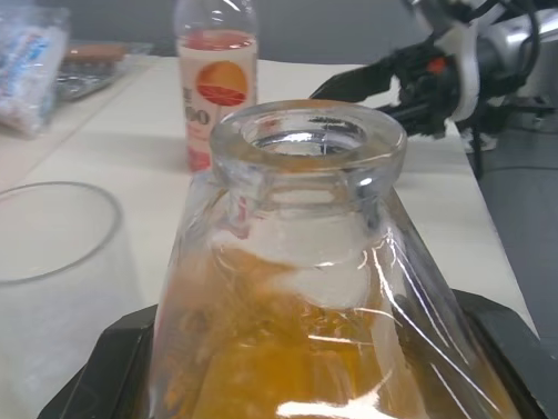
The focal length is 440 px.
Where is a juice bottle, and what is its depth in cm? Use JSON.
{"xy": [215, 30], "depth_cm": 31.7}
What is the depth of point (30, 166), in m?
0.396
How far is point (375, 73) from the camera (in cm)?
36.7
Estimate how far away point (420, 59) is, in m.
0.335
